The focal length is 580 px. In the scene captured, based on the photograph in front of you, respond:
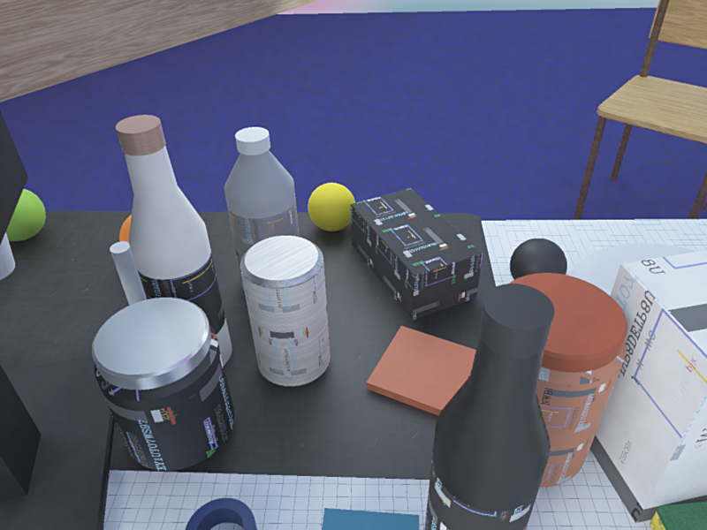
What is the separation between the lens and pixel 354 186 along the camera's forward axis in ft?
8.329

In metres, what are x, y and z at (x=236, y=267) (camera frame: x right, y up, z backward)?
(-0.131, -0.002, -0.650)

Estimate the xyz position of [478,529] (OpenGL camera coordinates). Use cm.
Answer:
(6.7, -14.2, -31.3)

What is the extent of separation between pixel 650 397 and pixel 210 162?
259.2 cm

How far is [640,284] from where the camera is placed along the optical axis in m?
0.366

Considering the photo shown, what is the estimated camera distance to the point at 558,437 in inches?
15.32

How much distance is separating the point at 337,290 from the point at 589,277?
0.263 meters

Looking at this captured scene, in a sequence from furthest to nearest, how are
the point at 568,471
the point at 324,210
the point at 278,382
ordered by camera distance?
the point at 324,210 → the point at 278,382 → the point at 568,471

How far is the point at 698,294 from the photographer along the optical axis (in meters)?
0.356

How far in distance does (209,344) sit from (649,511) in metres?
0.330

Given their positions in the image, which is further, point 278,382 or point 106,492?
point 278,382

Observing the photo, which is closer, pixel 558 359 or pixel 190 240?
pixel 558 359

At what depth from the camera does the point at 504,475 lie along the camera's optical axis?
0.284m

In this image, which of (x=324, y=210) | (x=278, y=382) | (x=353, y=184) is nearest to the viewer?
(x=278, y=382)

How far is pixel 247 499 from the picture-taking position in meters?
0.432

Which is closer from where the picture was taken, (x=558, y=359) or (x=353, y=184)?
(x=558, y=359)

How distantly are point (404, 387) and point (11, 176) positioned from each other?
42.7cm

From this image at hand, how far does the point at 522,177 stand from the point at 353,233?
6.816 ft

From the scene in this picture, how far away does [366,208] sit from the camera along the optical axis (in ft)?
2.080

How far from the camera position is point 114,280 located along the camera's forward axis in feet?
2.089

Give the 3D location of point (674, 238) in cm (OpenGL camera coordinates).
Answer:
(37.3, 3.0, -67.5)

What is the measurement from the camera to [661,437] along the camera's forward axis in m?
0.367

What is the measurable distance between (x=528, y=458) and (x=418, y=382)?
222 millimetres
